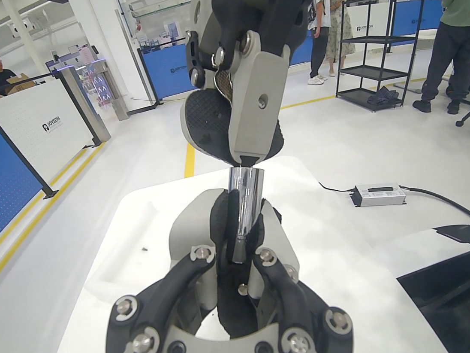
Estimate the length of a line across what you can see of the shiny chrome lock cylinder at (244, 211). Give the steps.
Actual span ≈ 5.0 cm
Edges: (241, 262), (247, 167)
Apparent span = √((247 - 241)² + (262 - 167)²) = 95 px
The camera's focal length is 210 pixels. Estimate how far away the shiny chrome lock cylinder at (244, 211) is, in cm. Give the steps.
Distance = focal length × actual span / apparent span = 210 × 5.0 / 95 = 11.1 cm
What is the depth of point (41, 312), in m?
1.140
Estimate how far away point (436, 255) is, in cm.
58.7
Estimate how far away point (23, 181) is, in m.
2.067
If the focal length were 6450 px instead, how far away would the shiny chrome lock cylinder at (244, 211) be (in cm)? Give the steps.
Distance = focal length × actual span / apparent span = 6450 × 5.0 / 95 = 339.5 cm
